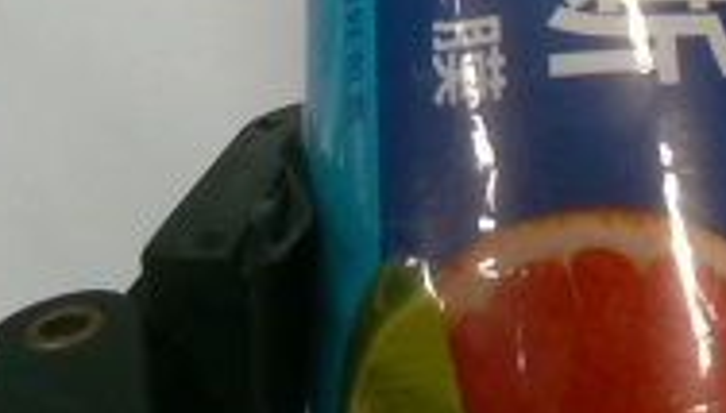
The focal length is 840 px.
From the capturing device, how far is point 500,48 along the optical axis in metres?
0.065

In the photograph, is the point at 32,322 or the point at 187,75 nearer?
the point at 32,322

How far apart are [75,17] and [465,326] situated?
19.7 cm

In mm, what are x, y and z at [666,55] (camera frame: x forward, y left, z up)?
(62, -24, 12)

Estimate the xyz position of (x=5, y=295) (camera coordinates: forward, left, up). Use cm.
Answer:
(22.5, 8.4, -2.0)

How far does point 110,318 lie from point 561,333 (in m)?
0.036

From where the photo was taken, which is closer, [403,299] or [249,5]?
[403,299]

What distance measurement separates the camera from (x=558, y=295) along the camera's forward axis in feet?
0.206

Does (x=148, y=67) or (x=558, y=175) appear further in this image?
(x=148, y=67)

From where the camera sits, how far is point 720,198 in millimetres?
61

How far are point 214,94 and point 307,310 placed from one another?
148mm

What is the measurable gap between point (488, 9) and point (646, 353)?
1.15 inches

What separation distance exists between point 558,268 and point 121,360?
0.108 feet

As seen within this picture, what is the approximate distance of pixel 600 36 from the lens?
0.063 metres

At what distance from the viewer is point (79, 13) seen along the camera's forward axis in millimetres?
234

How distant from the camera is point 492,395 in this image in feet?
0.212

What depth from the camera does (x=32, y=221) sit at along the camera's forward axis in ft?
0.743

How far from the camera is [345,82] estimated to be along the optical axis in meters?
0.073

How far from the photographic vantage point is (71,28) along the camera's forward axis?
234 mm

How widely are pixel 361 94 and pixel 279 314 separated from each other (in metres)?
0.020

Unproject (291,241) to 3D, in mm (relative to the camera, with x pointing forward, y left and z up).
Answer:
(77, 6, -3)
